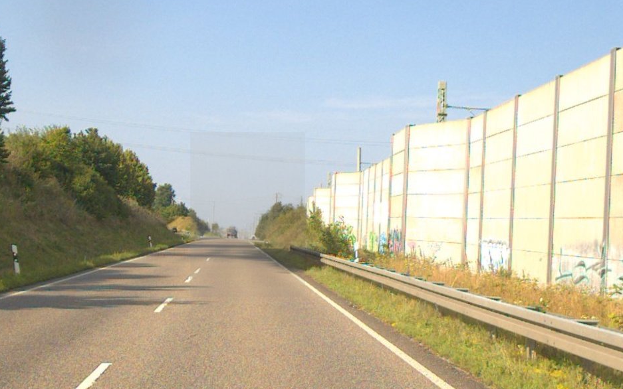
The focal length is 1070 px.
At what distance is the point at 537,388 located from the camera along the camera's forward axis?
33.3 feet

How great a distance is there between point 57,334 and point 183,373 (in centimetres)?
491

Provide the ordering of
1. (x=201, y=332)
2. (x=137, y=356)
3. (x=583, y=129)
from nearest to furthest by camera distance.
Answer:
(x=137, y=356) < (x=201, y=332) < (x=583, y=129)

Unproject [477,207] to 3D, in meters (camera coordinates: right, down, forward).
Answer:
(6.60, 0.50, 43.14)

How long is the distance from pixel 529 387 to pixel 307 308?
1270 cm

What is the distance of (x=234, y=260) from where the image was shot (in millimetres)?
38389

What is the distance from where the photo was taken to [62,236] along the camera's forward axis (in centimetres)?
6121

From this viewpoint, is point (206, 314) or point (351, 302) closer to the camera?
point (206, 314)

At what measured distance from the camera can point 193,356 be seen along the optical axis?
44.4 feet

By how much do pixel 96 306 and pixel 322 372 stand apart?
11.0 meters

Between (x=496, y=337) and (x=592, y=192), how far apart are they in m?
14.9

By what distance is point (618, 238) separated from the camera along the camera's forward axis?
26.6 m

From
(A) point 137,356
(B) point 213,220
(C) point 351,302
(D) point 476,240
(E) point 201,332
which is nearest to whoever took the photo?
(A) point 137,356

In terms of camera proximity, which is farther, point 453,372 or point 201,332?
point 201,332

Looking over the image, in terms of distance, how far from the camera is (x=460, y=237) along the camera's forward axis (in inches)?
1800

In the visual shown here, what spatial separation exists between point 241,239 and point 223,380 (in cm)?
2714

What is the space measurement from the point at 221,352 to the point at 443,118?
128 ft

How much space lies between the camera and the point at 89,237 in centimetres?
7269

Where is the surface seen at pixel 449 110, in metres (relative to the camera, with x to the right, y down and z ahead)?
(6.60, -3.83, 52.15)

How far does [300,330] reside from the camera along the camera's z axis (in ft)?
57.2

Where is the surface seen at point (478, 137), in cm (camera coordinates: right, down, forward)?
(668, -216, 4355)

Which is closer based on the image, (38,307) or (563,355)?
(563,355)

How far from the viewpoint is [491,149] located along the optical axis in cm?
4113
